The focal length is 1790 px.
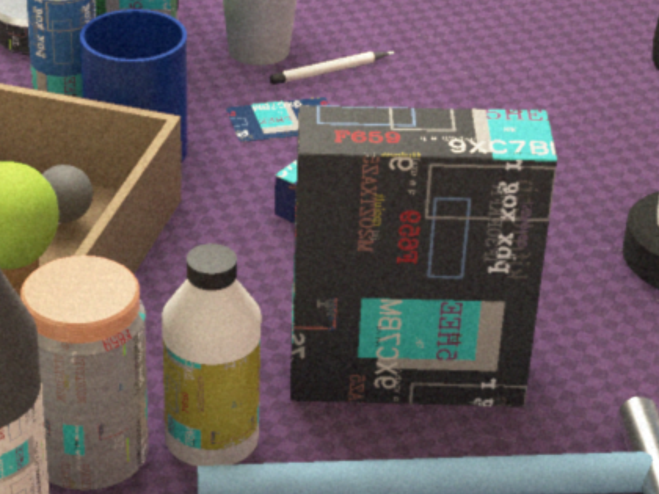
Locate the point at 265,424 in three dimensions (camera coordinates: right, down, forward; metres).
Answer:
(-0.041, 0.115, 1.165)

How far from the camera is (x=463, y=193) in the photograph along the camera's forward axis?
3.573 feet

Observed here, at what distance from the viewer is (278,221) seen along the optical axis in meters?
1.352

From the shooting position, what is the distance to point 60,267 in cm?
107.3

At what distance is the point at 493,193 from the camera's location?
108.9 cm

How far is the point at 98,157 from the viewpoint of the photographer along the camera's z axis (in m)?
1.361

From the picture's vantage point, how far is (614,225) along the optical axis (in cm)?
136.5

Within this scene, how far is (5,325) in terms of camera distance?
0.909 m

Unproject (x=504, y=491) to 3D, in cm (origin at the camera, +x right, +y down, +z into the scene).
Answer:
(10.7, 15.0, 110.6)

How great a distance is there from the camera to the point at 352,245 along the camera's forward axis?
1.111 m

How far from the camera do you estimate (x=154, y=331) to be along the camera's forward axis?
1238 mm
